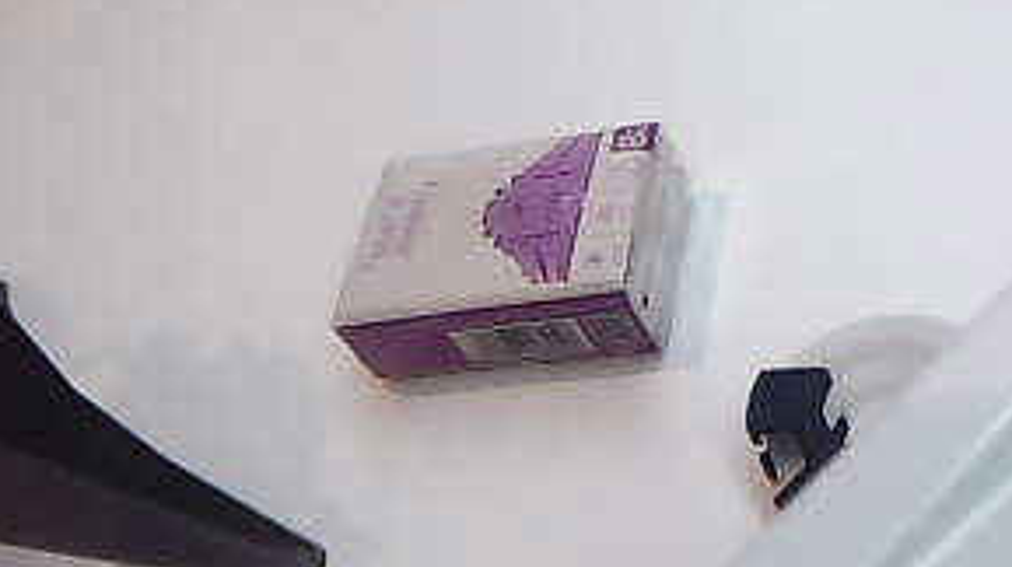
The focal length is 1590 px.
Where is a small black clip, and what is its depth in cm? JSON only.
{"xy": [793, 425], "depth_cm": 31.1}
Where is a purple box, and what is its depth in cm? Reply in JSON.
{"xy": [530, 250], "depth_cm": 35.4}
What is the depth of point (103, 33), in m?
0.550
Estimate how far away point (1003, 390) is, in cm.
31.1
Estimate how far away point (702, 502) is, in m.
0.327
